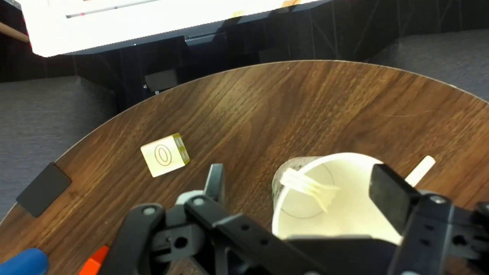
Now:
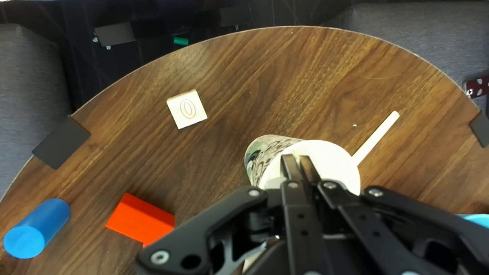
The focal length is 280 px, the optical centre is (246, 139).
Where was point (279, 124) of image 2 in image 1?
[276, 172]
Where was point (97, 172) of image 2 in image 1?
[77, 221]
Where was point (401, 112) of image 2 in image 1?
[438, 157]
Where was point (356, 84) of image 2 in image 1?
[373, 123]
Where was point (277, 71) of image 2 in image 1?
[272, 112]
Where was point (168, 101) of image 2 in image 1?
[142, 147]
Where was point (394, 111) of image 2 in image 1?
[428, 156]
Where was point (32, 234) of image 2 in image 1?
out of view
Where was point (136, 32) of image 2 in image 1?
[181, 78]
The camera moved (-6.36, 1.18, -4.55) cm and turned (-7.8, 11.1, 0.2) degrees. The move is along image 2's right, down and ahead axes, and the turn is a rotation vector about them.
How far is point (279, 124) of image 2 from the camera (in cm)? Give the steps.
Match in image 1: (276, 172)
Lens distortion: small
With the camera's turn undone = (276, 172) rotated by (7.8, -11.1, -0.2) degrees = (222, 134)
Disparity in x = 222 - 279 = -57 px
Pixels from centre = 222 - 246 = -24 px
Depth = (focal length * move right - pixels from centre * move ahead) / disparity = (280 * (-6.36) - (-24) * (-4.55)) / (-57) = (-1780.8 - 109.2) / (-57) = -1890 / (-57) = 33.2 cm
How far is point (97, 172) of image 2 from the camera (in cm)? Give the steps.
Match in image 1: (77, 221)
Lens distortion: small
With the camera's turn undone = (77, 221) rotated by (7.8, -11.1, -0.2) degrees = (0, 191)
Disparity in x = 0 - 97 = -97 px
Pixels from centre = 0 - 246 = -246 px
Depth = (focal length * move right - pixels from centre * move ahead) / disparity = (280 * (-6.36) - (-246) * (-4.55)) / (-97) = (-1780.8 - 1119.3) / (-97) = -2900.1 / (-97) = 29.9 cm
